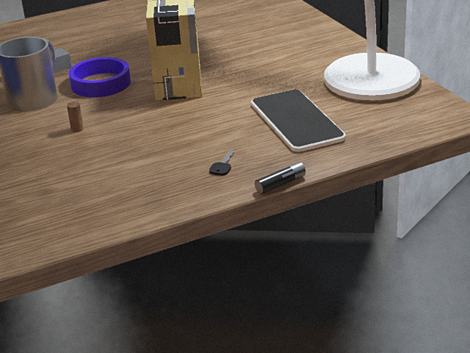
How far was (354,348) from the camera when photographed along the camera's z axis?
1992mm

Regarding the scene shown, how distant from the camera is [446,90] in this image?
4.246 ft

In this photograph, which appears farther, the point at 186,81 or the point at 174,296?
the point at 174,296

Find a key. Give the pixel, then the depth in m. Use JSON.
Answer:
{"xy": [222, 165], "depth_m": 1.145}

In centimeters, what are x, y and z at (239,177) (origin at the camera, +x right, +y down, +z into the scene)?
(0.6, 0.1, 112.6)

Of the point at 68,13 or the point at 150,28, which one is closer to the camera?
the point at 150,28

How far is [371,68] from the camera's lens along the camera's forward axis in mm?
1315

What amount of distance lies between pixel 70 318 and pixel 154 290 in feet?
0.697

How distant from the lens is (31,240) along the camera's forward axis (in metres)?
1.036

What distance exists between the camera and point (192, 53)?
50.60 inches

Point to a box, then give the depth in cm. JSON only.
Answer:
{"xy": [173, 48], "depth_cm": 128.0}

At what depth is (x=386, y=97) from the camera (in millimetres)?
1270

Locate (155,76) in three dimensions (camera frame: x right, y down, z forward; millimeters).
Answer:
(-114, -143, 1301)

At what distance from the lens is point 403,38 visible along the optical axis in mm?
3411

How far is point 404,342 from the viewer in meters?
1.998

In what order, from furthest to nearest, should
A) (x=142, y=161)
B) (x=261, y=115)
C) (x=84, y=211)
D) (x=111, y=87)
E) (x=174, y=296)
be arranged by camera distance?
(x=174, y=296), (x=111, y=87), (x=261, y=115), (x=142, y=161), (x=84, y=211)

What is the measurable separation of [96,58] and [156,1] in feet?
0.519

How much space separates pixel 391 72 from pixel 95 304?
1.125 m

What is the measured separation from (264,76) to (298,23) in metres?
0.212
